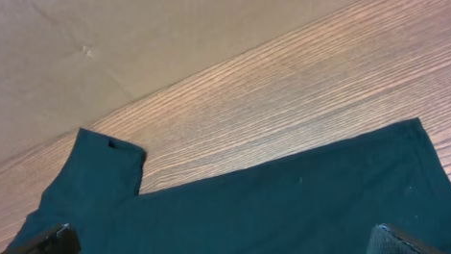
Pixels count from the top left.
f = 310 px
Operator check: the black T-shirt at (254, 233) left or right of TCP? Tell me briefly.
Answer: Going by the photo, right.
distance from camera to the black T-shirt (cm)? No need to be exact. Tell me briefly.
Answer: Roughly 36 centimetres.
